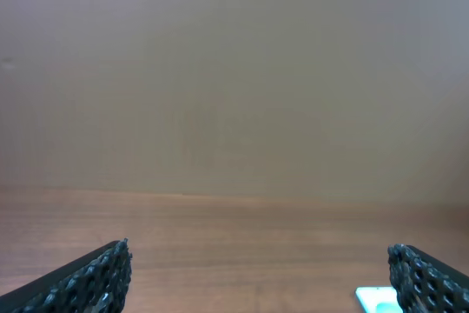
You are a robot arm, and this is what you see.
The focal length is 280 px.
**How much reach is still needed along the approach axis to get level with the phone in millimeters? Roughly is fine.**
About 196mm, forward only.

**What direction, left or right, puts the gripper in line with the phone?**
That's right.

